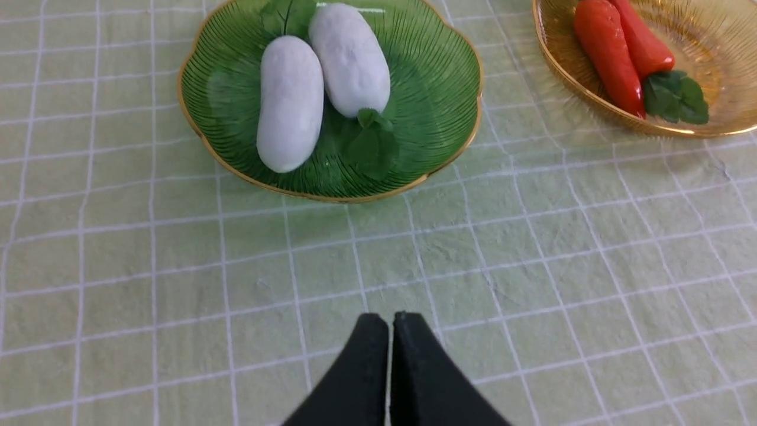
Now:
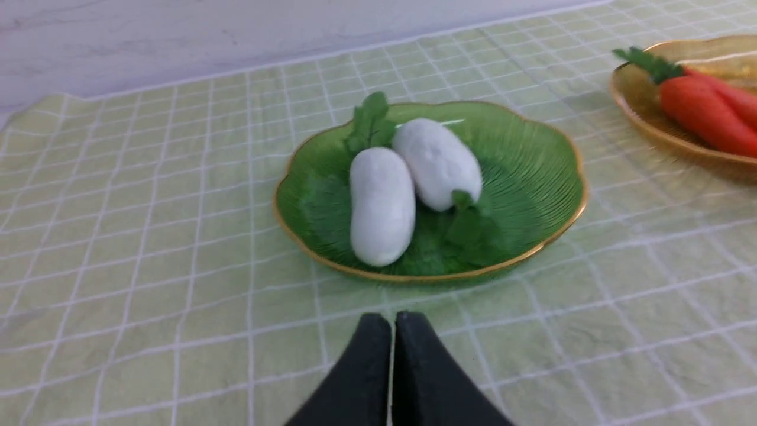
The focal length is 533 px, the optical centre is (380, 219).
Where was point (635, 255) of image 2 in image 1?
[503, 185]
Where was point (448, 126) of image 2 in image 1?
[368, 17]
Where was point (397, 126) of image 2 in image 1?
[318, 5]
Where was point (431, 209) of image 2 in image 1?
[338, 112]
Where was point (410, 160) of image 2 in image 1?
[325, 58]
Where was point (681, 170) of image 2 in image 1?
[567, 99]
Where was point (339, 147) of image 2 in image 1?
[253, 17]
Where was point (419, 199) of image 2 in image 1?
[327, 101]
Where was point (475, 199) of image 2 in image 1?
[381, 111]
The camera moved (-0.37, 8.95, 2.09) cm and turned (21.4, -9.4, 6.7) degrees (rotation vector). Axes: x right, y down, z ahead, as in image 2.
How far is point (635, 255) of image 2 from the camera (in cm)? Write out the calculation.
Same point in image 1: (503, 185)
Lens distortion: small
Corrected for the turn = (503, 185) rotated by (-21.4, 9.4, -6.7) degrees = (615, 372)
Disparity in y = 372 - 255 = 117 px
Pixels from centre = 372 - 219 = 153 px
Depth = (focal length * move down - pixels from centre * move ahead) / disparity = (533 * 8.95 - 153 * 2.09) / 117 = (4770.35 - 319.77) / 117 = 4450.58 / 117 = 38.0 cm
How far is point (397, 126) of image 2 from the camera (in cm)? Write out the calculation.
Same point in image 1: (318, 5)
Lens distortion: small
Corrected for the turn = (318, 5) rotated by (-21.4, 9.4, -6.7) degrees = (396, 218)
Disparity in y = 218 - 126 = 92 px
Pixels from centre = 218 - 219 = -1 px
Depth = (focal length * move down - pixels from centre * move ahead) / disparity = (533 * 8.95 - (-1) * 2.09) / 92 = (4770.35 - (-2.09)) / 92 = 4772.44 / 92 = 51.9 cm
